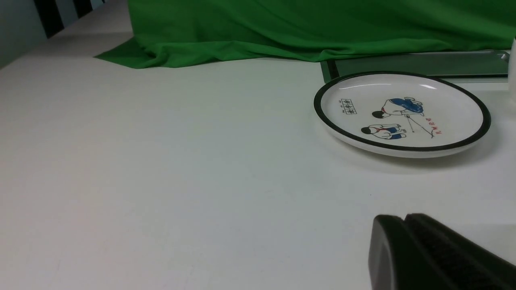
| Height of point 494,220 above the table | 0.00 meters |
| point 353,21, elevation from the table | 0.05 meters |
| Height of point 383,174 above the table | 0.00 meters |
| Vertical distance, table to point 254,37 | 0.03 meters |
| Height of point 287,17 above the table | 0.06 meters |
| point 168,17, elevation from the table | 0.07 meters |
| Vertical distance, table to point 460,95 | 0.02 meters |
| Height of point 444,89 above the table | 0.02 meters |
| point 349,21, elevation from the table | 0.05 meters |
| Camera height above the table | 0.23 meters |
